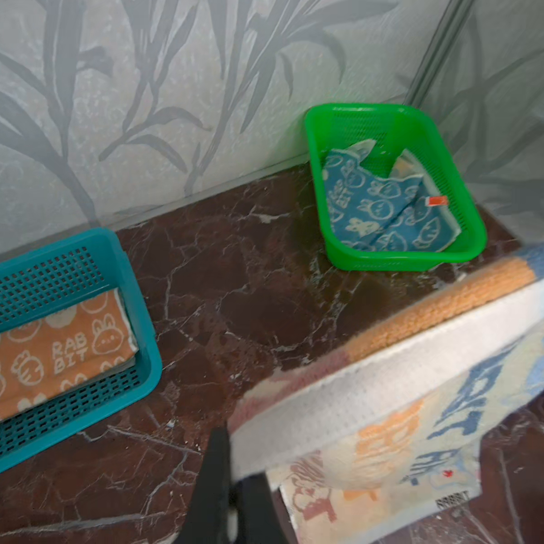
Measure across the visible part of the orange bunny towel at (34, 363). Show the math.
Actual span ≈ 12.6 cm
Edge pixels: (18, 326), (49, 398)
Span in pixels = √((49 - 18)² + (398 - 326)²) = 78 px
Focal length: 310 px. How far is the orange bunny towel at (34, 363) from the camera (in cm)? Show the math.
Depth = focal length · actual span / span in pixels = 310 · 12.6 / 78 = 50.1 cm
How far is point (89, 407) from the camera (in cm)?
45.6
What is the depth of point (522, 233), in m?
0.644
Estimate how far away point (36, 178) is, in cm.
51.1
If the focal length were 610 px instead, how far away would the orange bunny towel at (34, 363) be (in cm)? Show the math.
Depth = focal length · actual span / span in pixels = 610 · 12.6 / 78 = 98.5 cm
